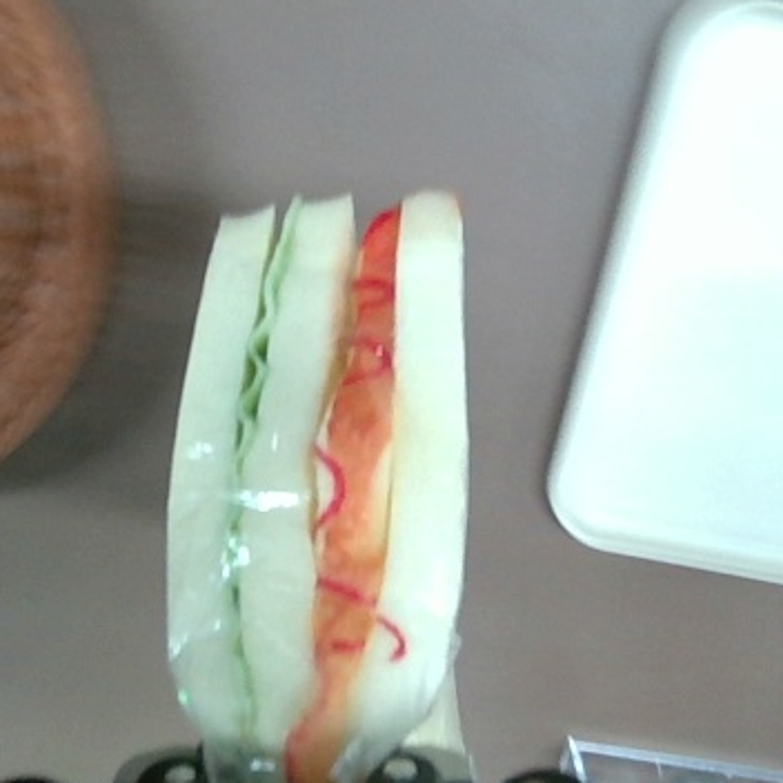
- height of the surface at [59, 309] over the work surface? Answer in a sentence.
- Its height is 49 millimetres.
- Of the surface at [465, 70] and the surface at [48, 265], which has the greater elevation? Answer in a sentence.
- The surface at [48, 265] is higher.
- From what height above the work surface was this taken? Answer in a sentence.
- The camera is at 399 millimetres.
